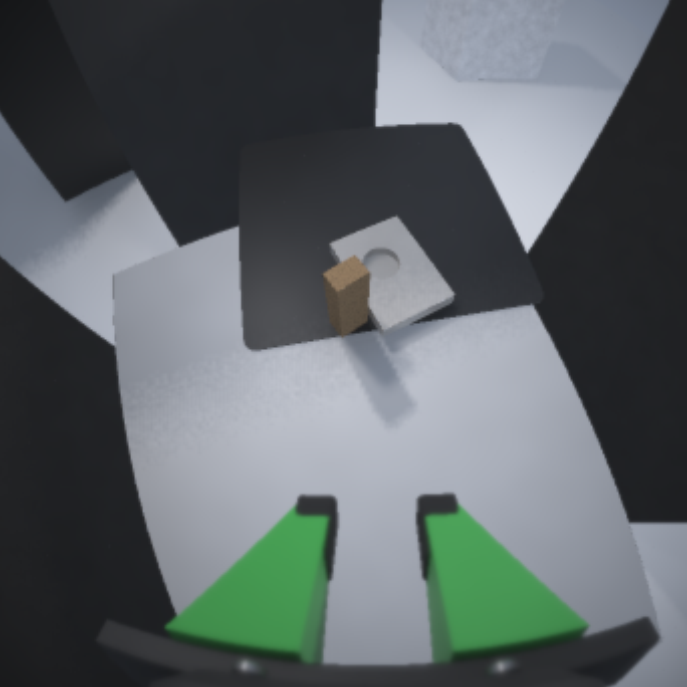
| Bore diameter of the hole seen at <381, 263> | 4.7 centimeters |
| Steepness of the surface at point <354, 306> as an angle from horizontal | 90° |
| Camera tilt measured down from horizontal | 68° |
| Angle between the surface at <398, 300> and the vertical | 90° |
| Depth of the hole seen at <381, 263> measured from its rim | 1.3 centimeters |
